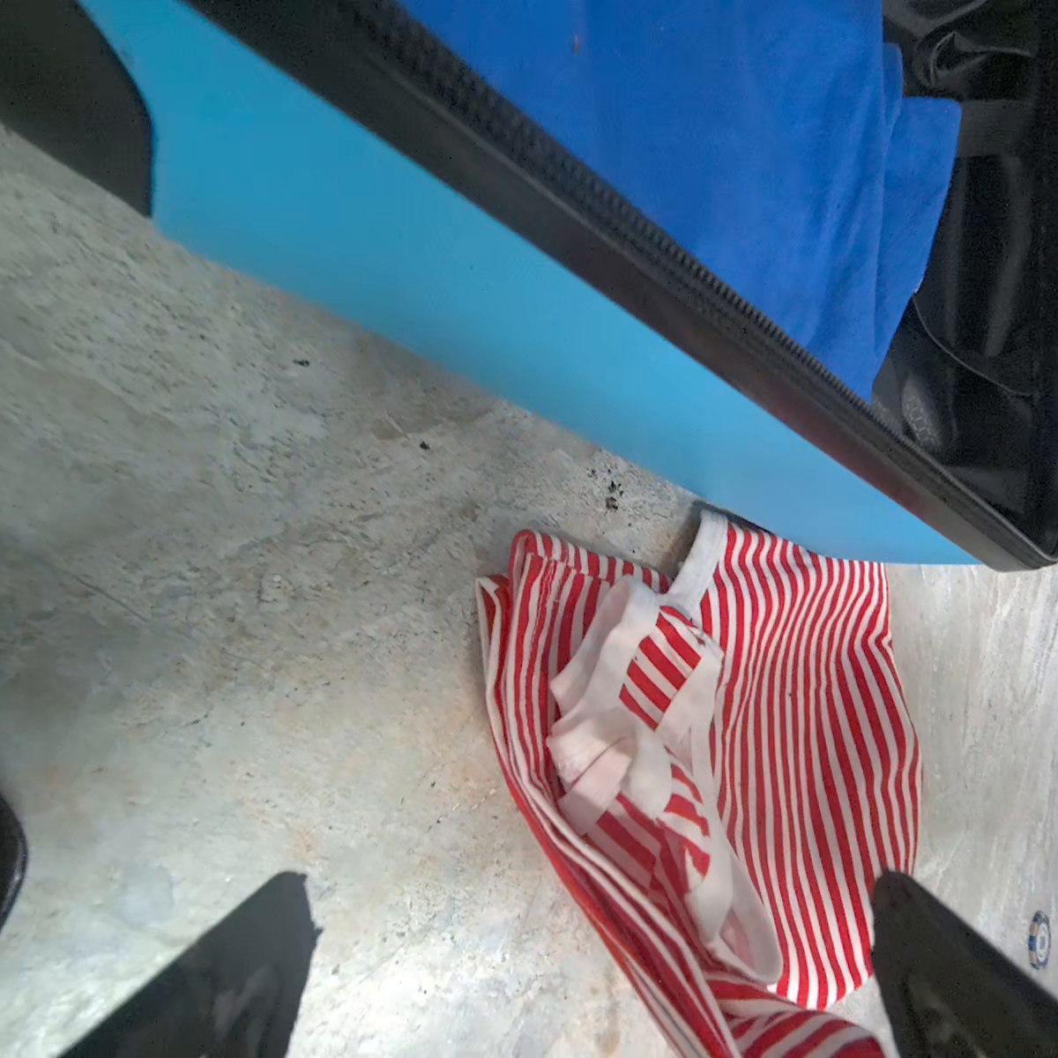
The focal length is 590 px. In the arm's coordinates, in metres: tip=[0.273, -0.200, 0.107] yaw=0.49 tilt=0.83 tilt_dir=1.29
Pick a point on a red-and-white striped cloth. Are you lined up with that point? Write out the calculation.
Red-and-white striped cloth: at (711, 689)
Where the gripper would land if lowered straight down: (386, 767)
Offset right in the image: about 0.115 m
Offset up in the image: about 0.014 m
Image right, in the arm's axes = (cos(yaw), sin(yaw)) = (cos(0.49), sin(0.49)) = (0.882, 0.471)
Image up, in the arm's axes = (-sin(yaw), cos(yaw)) = (-0.471, 0.882)
Move = offset right * image right + offset up * image up = 0.115 * (0.882, 0.471) + 0.014 * (-0.471, 0.882) = (0.095, 0.067) m
Target = tip + move = (0.273, -0.200) + (0.095, 0.067) = (0.368, -0.133) m
Length of the move = sqrt(0.095^2 + 0.067^2) = 0.116 m
Lined up (within 0.02 m)? 0.116 >= 0.02, so no
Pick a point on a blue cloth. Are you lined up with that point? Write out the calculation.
Blue cloth: at (741, 115)
Where the gripper would land if lowered straight down: (386, 767)
Offset right in the image: about 0.084 m
Offset up in the image: about 0.187 m
Image right, in the arm's axes = (cos(yaw), sin(yaw)) = (cos(0.49), sin(0.49)) = (0.882, 0.471)
Image up, in the arm's axes = (-sin(yaw), cos(yaw)) = (-0.471, 0.882)
Move = offset right * image right + offset up * image up = 0.084 * (0.882, 0.471) + 0.187 * (-0.471, 0.882) = (-0.014, 0.204) m
Target = tip + move = (0.273, -0.200) + (-0.014, 0.204) = (0.259, 0.004) m
Length of the move = sqrt((-0.014)^2 + 0.204^2) = 0.204 m
Lined up (within 0.02 m)? 0.204 >= 0.02, so no
